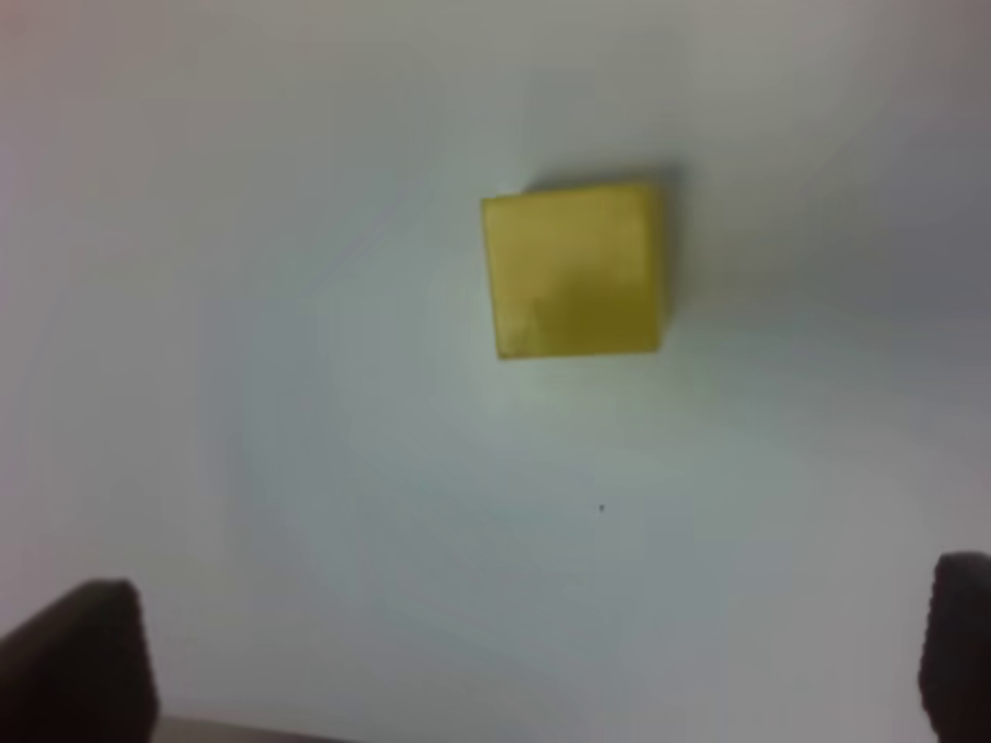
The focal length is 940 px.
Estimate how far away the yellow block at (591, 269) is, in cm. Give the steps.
True size ~ 4.5 cm
Endpoints: (489, 275), (663, 266)
Size in the image = sqrt((663 - 489)**2 + (275 - 266)**2) = 174 px
Depth = focal length * true size / size in the image = 940 * 4.5 / 174 = 24.3 cm
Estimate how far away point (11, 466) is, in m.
0.332
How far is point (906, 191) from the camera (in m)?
0.257
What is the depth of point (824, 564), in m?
0.277
